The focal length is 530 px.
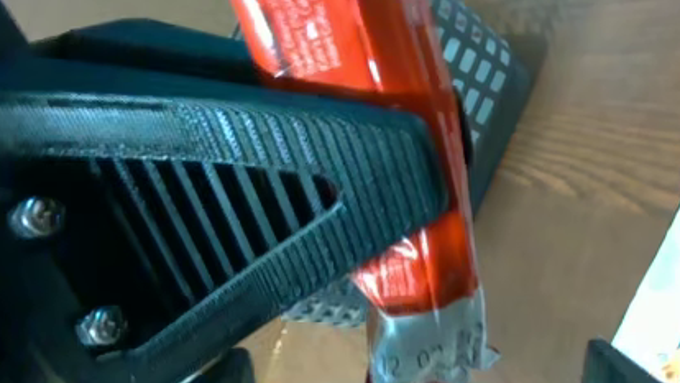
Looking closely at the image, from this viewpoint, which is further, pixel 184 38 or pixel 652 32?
pixel 652 32

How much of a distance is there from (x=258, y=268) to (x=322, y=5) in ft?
0.13

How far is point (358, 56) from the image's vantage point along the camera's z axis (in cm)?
7.5

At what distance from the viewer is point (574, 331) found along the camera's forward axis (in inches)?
16.18

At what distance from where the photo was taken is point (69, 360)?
9.6cm

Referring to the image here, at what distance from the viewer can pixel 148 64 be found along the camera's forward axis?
0.355 ft

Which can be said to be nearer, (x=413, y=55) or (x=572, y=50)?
(x=413, y=55)

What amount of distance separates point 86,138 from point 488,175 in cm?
52.8

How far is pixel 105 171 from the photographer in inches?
3.71

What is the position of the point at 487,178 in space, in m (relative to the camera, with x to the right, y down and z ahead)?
(0.162, -0.014, 0.570)

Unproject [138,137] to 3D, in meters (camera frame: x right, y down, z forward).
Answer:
(-0.028, -0.008, 0.079)

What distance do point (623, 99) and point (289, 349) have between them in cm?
65.5

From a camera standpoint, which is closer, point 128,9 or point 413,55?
point 413,55

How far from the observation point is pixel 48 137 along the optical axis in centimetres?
8.1

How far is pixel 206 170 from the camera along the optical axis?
0.08 meters

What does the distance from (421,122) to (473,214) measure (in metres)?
0.53

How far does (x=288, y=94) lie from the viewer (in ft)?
0.26

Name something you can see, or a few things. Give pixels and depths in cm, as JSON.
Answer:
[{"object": "sachet", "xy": [421, 347], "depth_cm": 9.3}]
